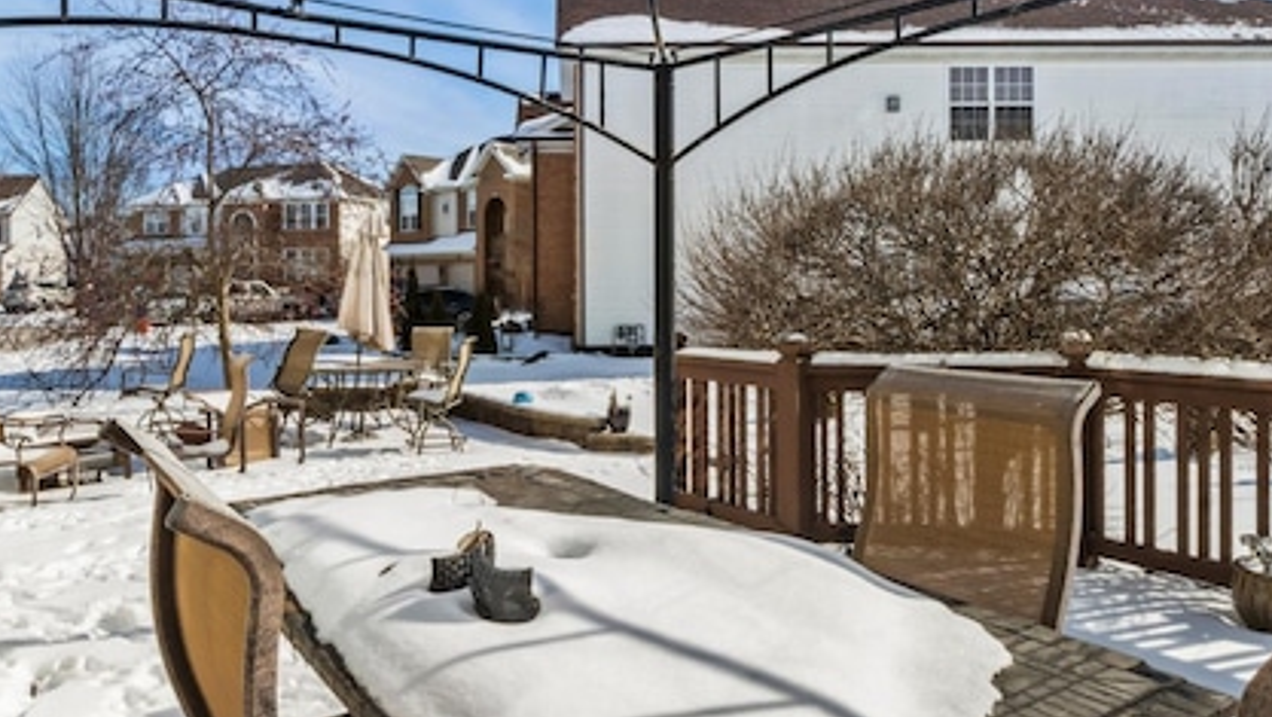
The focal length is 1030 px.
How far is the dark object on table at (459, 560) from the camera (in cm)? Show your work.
Edge pixels: (428, 588), (495, 539)
Actual span ≈ 17.9 cm
Apparent span = sqrt((495 - 428)^2 + (588 - 539)^2) = 83 px
Depth = focal length * actual span / apparent span = 1030 * 17.9 / 83 = 222.1 cm
